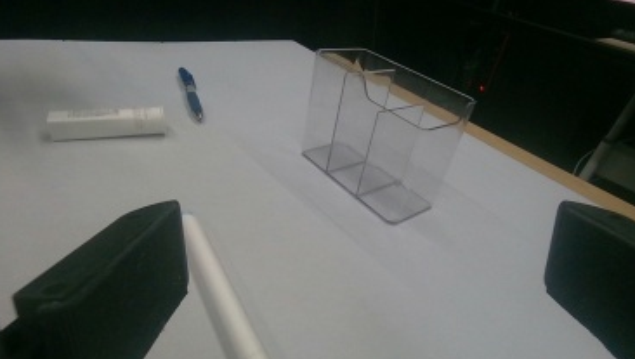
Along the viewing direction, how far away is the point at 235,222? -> The depth is 27.4 cm.
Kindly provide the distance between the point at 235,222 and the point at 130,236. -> My estimate is 20.7 cm.
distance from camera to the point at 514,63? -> Approximately 191.1 cm.
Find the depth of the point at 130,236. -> Maybe 6.9 cm.
